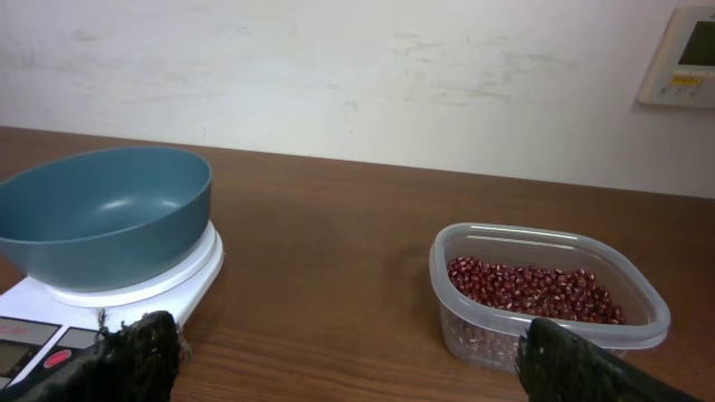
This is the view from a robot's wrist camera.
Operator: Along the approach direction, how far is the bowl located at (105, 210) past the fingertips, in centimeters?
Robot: Roughly 25.4 centimeters.
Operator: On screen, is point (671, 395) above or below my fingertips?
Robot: In the picture, point (671, 395) is below the fingertips.
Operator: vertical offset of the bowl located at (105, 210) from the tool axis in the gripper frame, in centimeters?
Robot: The up/down offset of the bowl located at (105, 210) from the tool axis, in the gripper frame, is 8.9 centimeters down.
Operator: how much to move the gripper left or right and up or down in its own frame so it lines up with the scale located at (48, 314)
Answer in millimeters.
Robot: Move the gripper 240 millimeters to the left and 127 millimeters down.
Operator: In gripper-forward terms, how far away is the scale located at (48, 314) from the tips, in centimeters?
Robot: I'd say 14.5 centimeters.
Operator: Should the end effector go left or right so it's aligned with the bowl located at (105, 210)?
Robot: It's left for the bowl located at (105, 210).
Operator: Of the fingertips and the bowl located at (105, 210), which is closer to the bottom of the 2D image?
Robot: The fingertips are closer to the bottom edge than the bowl located at (105, 210).
